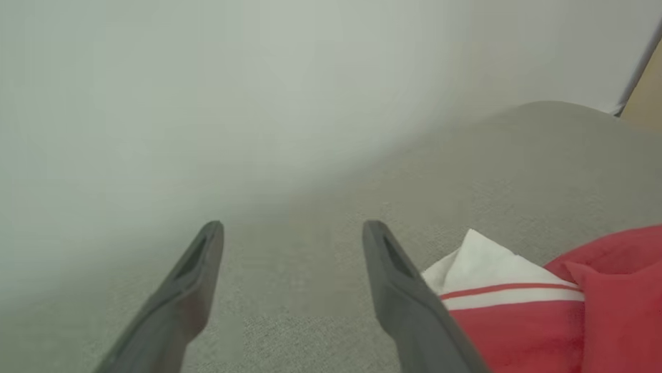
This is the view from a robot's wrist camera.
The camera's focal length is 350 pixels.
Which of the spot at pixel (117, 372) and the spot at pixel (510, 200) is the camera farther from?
spot at pixel (510, 200)

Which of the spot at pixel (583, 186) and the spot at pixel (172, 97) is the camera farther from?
spot at pixel (583, 186)

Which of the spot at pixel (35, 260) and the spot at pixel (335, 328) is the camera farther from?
spot at pixel (35, 260)

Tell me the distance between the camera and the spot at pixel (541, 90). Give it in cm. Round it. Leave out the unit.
76

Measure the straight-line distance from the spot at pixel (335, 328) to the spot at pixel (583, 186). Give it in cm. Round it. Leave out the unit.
35

